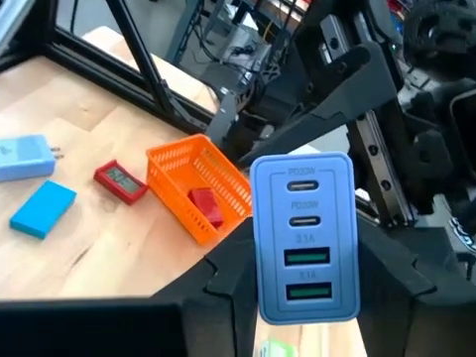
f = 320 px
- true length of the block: 0.062 m
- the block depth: 0.344 m
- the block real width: 0.038 m
